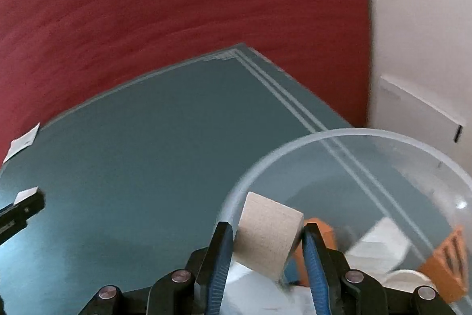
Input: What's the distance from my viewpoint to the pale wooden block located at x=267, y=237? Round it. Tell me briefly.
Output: The pale wooden block located at x=267, y=237 sits 11 cm from the camera.
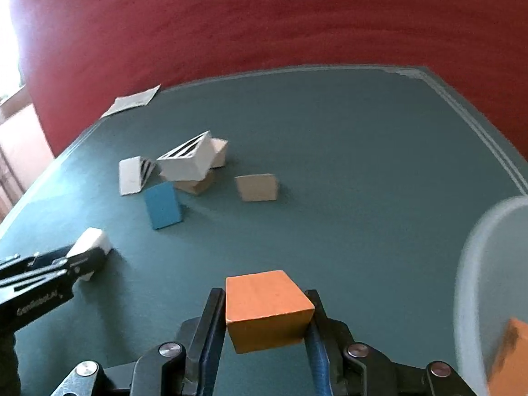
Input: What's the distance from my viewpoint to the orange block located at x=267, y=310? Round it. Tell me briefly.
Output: The orange block located at x=267, y=310 sits 10 cm from the camera.
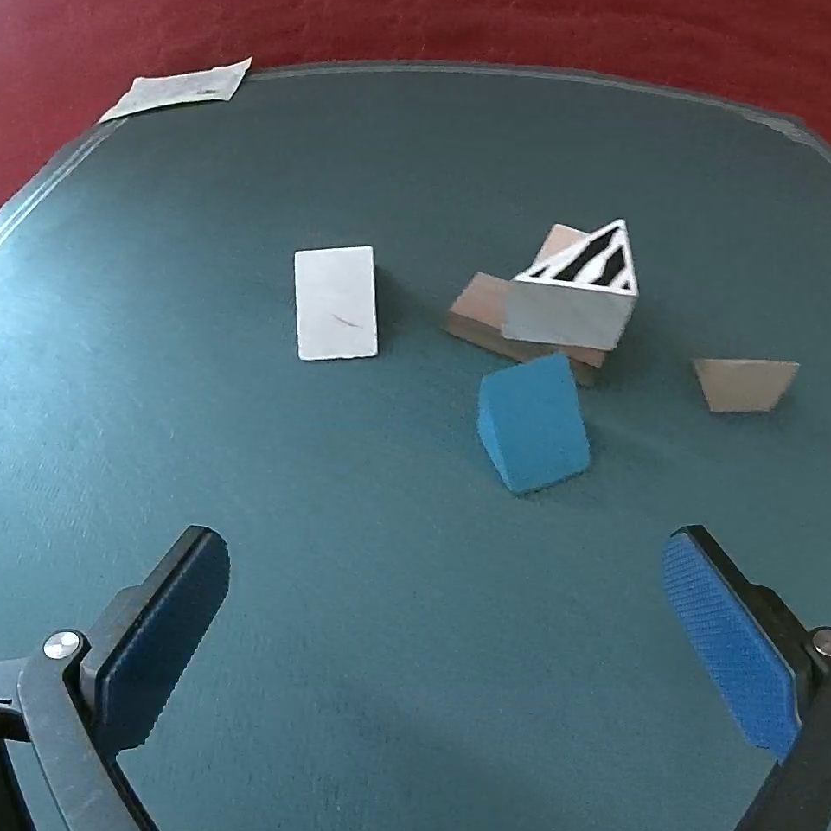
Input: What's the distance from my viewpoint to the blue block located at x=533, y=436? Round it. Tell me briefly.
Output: The blue block located at x=533, y=436 sits 18 cm from the camera.
